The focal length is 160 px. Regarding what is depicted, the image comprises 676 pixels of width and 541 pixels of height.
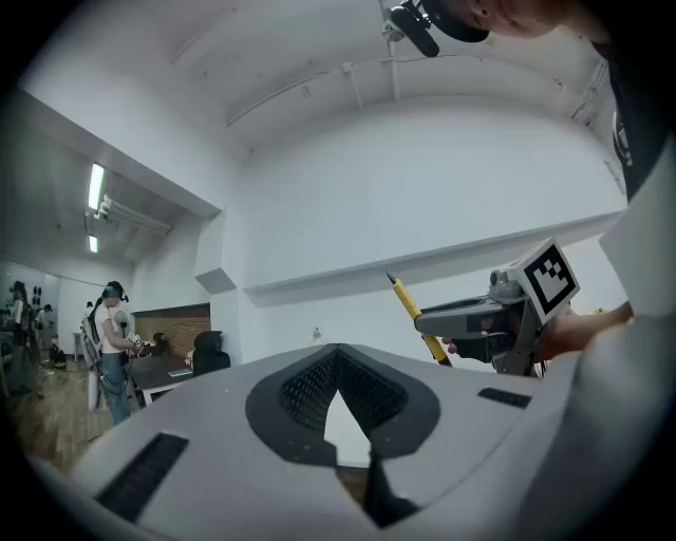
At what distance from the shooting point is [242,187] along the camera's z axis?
1224 millimetres

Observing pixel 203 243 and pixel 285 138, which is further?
pixel 285 138

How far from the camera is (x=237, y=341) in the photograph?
0.938m

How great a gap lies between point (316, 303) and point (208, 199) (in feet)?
3.471

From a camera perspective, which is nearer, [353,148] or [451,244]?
[451,244]

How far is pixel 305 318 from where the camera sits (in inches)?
39.40

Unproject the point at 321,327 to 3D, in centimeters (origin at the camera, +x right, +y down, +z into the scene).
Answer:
(-9.3, 36.3, 95.9)

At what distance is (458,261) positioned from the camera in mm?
772

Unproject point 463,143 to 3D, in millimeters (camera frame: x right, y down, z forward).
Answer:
(814, -811, 696)

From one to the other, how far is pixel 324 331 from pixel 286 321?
0.371m

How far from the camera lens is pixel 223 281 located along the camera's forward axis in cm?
101.5

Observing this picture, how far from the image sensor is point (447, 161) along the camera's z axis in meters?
0.716

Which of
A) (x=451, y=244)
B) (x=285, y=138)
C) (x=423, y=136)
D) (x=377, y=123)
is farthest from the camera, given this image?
(x=285, y=138)

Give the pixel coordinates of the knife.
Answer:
(413, 314)

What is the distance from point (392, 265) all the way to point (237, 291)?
3.401 ft

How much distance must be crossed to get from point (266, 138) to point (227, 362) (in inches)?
78.35

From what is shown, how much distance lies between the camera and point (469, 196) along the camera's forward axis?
25.89 inches

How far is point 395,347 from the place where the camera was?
31.82 inches
